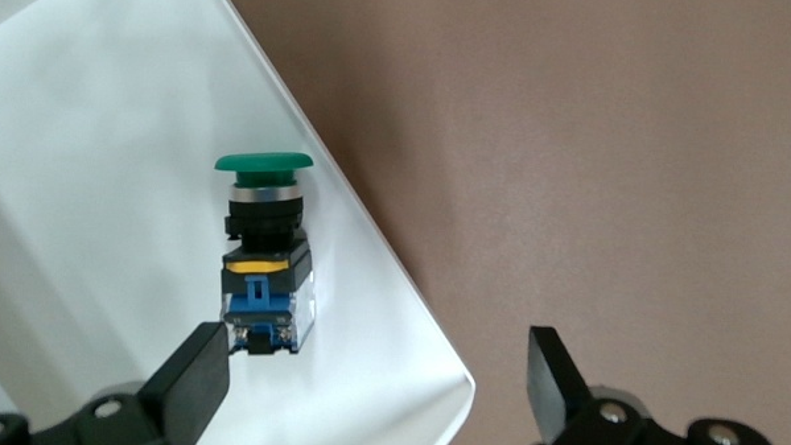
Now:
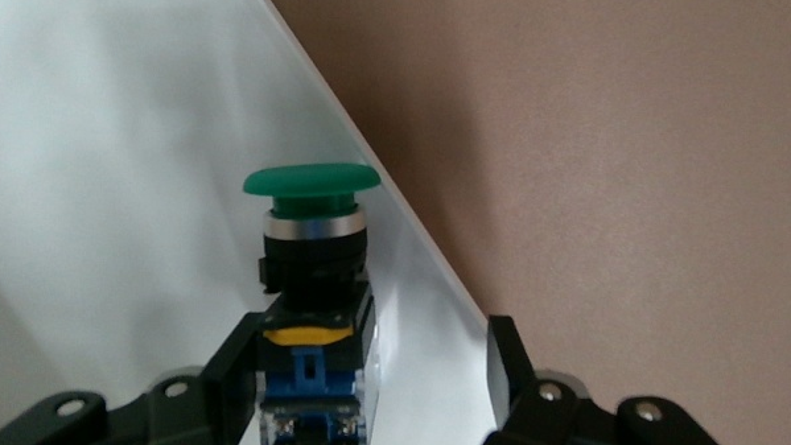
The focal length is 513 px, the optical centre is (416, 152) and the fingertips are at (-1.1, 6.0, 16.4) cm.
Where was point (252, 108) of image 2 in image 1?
[232, 112]
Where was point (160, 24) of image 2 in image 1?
[156, 48]
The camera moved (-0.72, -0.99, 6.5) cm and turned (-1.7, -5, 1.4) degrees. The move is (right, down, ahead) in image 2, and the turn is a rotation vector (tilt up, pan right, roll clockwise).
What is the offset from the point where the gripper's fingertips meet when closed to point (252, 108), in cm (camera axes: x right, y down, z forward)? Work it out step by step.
Match in image 1: (232, 112)
Lens distortion: small
Without the rotation = (232, 112) rotated by (1.7, 5, -1.4) degrees = (280, 102)
Parallax in x = 280 - 252 = 28 px
Pixels from centre = 280 - 416 = -136 px
Depth = (focal length × move right - pixels from centre × move ahead) / parallax = (513 × (-0.72) - (-136) × 6.5) / 28 = (-369.36 - (-884)) / 28 = 514.64 / 28 = 18.4 cm
Right of the camera = (x - centre x) × depth / focal length = (252 - 416) × 18.4 / 513 = -5.9 cm
Down from the camera = (y - centre y) × depth / focal length = (108 - 152) × 18.4 / 513 = -1.6 cm
Offset = (right, down, depth) - fingertips = (-5.9, -1.6, 18.4) - (-1.1, 6.0, 16.4) = (-4.8, -7.6, 2.0) cm
Between the fingers? no
